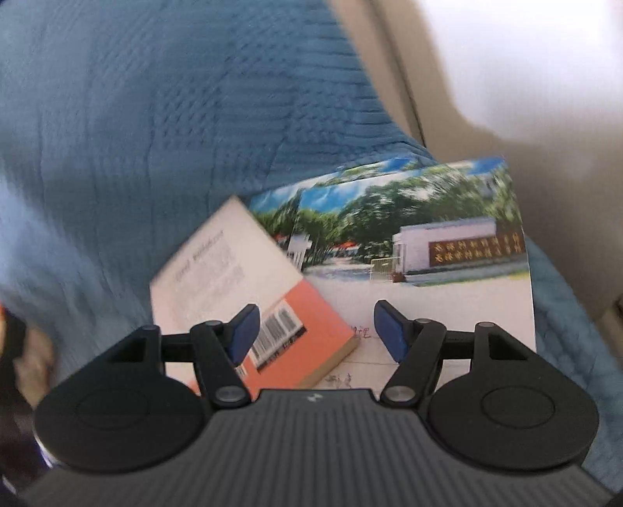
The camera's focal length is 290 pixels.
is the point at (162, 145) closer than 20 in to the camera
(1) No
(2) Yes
(2)
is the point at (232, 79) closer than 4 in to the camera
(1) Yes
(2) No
(2)
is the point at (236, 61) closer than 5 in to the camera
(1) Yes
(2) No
(2)
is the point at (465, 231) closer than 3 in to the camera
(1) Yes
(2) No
(2)
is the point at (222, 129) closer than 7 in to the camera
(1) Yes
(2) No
(2)
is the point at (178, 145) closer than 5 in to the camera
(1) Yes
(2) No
(2)
